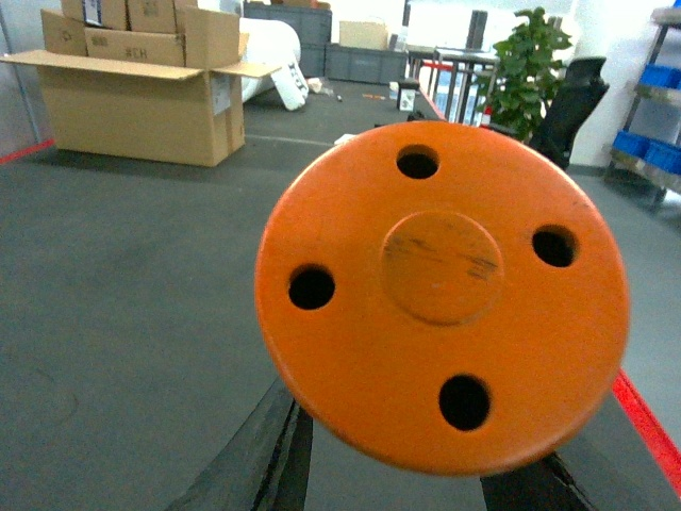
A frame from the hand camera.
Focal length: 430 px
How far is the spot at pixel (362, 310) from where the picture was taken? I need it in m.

0.075 m.

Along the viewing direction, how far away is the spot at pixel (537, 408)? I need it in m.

0.068 m or so.

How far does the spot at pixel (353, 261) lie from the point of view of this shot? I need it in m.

The depth is 0.076 m.

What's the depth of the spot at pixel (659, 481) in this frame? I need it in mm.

Maybe 447 mm.

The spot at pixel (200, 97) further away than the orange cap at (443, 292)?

yep

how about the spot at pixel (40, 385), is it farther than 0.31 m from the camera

yep

